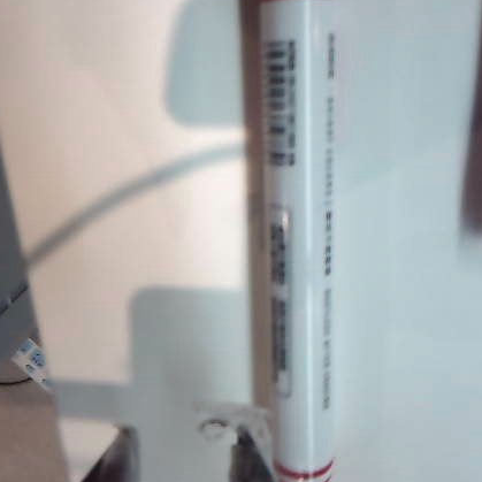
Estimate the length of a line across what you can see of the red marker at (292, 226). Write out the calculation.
True size: about 1.4 cm
Endpoints: (267, 226), (333, 226)
Size in the image = 333 - 267 = 66 px
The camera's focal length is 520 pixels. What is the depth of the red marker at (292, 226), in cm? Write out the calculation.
Distance from the camera = focal length * true size / size in the image = 520 * 1.4 / 66 = 11.0 cm
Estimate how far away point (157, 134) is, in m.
0.124
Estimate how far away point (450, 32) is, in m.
0.109
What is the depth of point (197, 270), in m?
0.133
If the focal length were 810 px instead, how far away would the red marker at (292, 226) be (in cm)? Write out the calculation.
Distance from the camera = focal length * true size / size in the image = 810 * 1.4 / 66 = 17.2 cm
